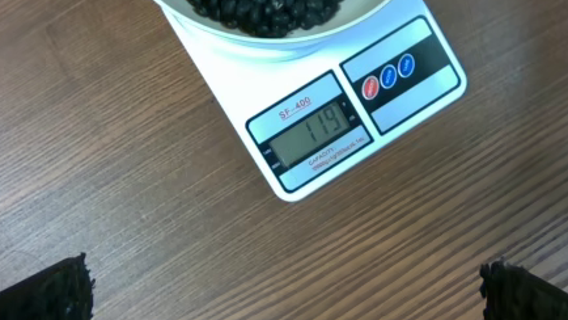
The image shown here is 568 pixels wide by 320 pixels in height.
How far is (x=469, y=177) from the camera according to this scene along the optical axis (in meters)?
0.299

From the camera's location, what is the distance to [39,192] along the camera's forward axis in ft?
0.957

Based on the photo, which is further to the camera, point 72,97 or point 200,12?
point 72,97

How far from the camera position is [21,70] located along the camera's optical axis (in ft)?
0.961

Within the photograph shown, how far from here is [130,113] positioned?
11.57 inches

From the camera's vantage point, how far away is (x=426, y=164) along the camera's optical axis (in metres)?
0.298

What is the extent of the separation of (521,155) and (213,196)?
22.1cm

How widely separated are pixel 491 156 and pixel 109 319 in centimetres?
28.6

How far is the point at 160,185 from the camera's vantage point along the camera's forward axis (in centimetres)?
29.4

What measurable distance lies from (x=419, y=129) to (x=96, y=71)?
0.229 meters

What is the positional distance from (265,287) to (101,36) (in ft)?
0.679

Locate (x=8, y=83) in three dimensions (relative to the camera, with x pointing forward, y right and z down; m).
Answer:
(0.293, -0.189, -0.053)

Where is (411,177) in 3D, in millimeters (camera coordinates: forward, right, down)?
(298, 90, 12)

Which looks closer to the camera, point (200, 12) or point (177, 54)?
point (200, 12)

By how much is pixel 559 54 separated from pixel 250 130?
234 mm

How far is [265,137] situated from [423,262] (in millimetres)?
141

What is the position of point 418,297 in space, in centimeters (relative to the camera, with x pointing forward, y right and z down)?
(29.7, 9.3, 9.5)

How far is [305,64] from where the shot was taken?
273 millimetres

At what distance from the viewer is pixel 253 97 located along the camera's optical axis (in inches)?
10.74

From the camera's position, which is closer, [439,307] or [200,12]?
[200,12]

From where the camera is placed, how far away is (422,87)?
28.1cm
